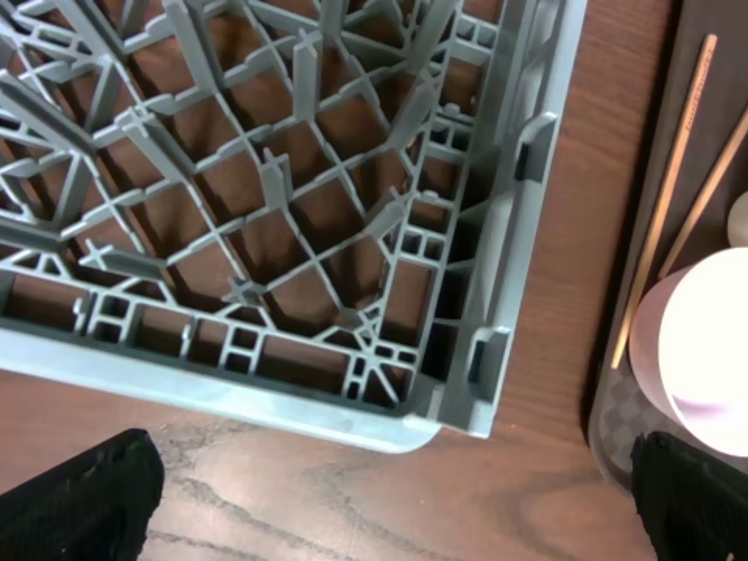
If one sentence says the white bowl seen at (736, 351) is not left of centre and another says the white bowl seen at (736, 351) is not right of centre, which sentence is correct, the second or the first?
The first
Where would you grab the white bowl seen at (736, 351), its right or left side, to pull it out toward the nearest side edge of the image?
Right
